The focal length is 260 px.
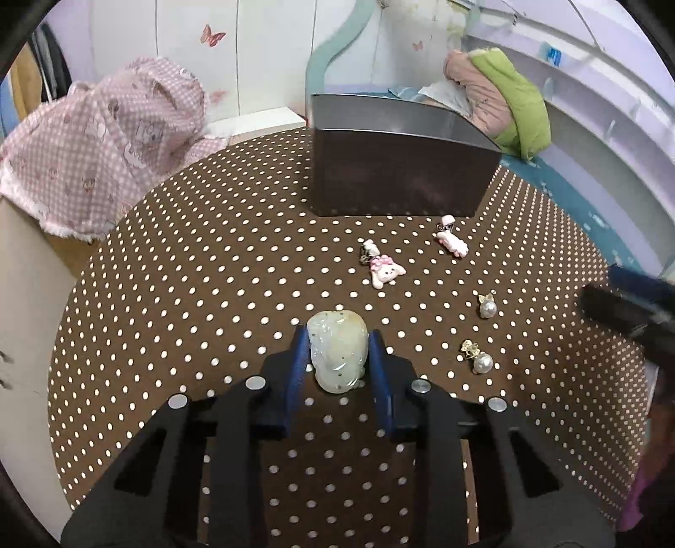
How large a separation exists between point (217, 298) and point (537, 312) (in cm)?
21.9

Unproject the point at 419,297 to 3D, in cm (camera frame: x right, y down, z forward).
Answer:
(4.9, 1.6, 15.1)

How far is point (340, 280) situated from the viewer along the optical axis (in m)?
0.155

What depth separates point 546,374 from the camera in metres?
0.119

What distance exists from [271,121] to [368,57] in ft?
2.414

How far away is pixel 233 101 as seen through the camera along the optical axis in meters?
1.064

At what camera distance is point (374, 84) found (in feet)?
4.238

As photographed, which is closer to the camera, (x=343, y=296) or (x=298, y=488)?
(x=298, y=488)

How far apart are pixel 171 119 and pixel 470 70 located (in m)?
1.344

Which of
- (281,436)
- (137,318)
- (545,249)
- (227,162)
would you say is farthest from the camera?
(227,162)

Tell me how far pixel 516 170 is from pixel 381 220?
3.843ft

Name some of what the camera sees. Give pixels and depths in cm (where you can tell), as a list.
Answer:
- pink checked cloth (97, 139)
- pale green carved jade pendant (337, 350): 11.5 cm
- dark open box (401, 168): 16.1 cm
- brown polka-dot table (190, 295): 13.9 cm

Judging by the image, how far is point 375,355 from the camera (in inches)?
3.94

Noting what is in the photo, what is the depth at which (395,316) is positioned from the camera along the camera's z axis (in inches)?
5.60

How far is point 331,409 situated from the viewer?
0.356 ft

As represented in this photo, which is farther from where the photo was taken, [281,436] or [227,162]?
[227,162]

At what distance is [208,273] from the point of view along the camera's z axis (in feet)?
0.490

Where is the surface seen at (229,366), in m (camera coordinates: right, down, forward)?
(-0.055, 0.048, 0.116)
